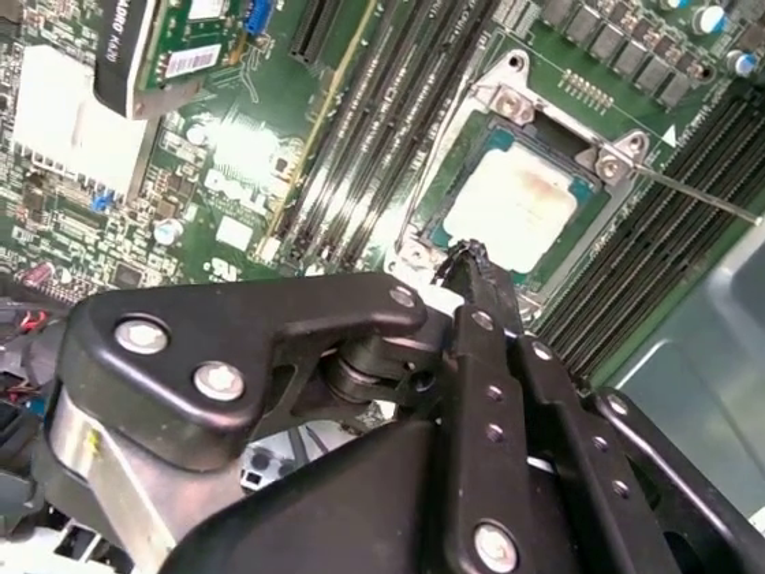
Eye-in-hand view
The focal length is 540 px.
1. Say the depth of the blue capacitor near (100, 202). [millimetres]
224
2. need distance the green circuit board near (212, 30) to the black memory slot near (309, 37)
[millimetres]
38
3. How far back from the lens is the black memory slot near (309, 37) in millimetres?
186
